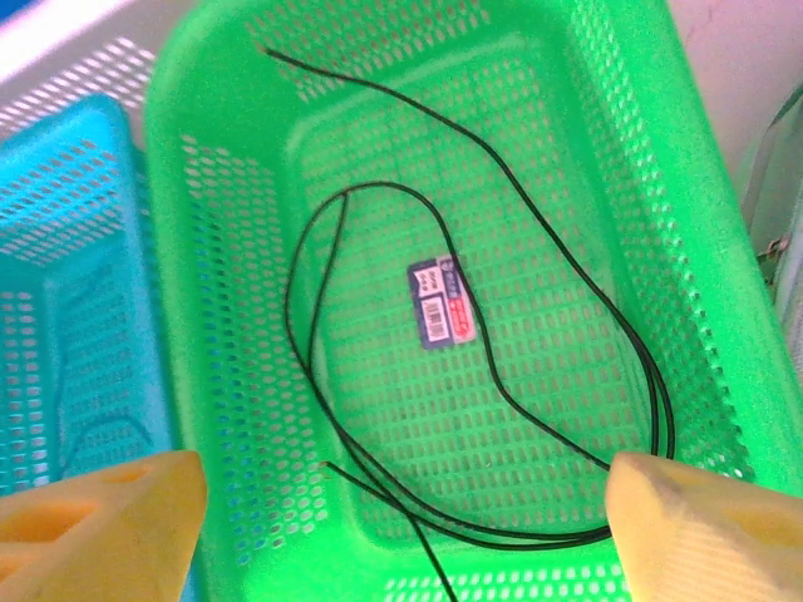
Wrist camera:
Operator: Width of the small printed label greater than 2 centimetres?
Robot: Yes.
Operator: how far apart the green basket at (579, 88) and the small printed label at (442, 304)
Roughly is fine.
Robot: 14 centimetres.
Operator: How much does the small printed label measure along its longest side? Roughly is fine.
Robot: 5 centimetres.
